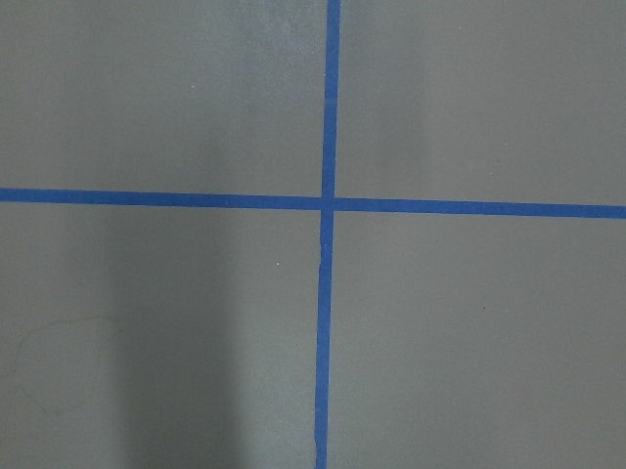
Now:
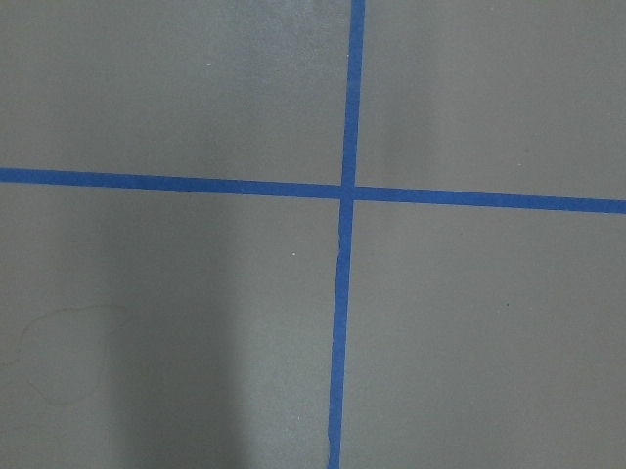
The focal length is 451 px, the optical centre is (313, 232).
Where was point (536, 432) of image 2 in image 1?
[517, 431]
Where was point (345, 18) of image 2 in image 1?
[321, 39]
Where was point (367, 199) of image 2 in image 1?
[346, 210]
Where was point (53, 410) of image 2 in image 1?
[50, 419]
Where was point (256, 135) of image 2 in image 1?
[240, 151]
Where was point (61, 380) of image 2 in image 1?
[57, 389]
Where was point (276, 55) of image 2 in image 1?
[257, 76]
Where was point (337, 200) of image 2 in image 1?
[318, 211]
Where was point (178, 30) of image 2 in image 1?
[164, 55]
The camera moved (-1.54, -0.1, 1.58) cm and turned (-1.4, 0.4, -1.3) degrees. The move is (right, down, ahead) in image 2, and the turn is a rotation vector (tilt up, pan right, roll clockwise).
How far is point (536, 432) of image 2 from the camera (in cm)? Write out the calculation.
Same point in image 1: (517, 431)
Lens distortion: small
With the camera's turn undone = (517, 431) rotated by (1.4, -0.4, 1.3) degrees = (507, 422)
Disparity in x = 507 − 536 = -29 px
Pixels from centre = 507 − 313 = 194 px
Depth = (focal length × move right − pixels from centre × move ahead) / disparity = (451 × (-1.54) − 194 × 1.58) / (-29) = (-694.54 − 306.52) / (-29) = -1001.06 / (-29) = 34.5 cm
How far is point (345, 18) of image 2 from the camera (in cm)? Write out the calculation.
Same point in image 1: (321, 39)
Lens distortion: small
With the camera's turn undone = (321, 39) rotated by (1.4, -0.4, 1.3) degrees = (322, 26)
Disparity in x = 322 − 345 = -23 px
Pixels from centre = 322 − 313 = 9 px
Depth = (focal length × move right − pixels from centre × move ahead) / disparity = (451 × (-1.54) − 9 × 1.58) / (-23) = (-694.54 − 14.22) / (-23) = -708.76 / (-23) = 30.8 cm
